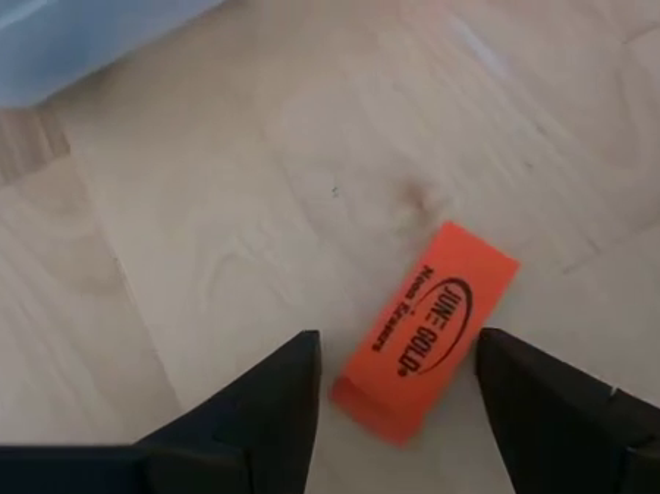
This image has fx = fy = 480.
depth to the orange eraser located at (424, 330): 10.3 cm.
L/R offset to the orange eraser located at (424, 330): Right: 0.5 cm.
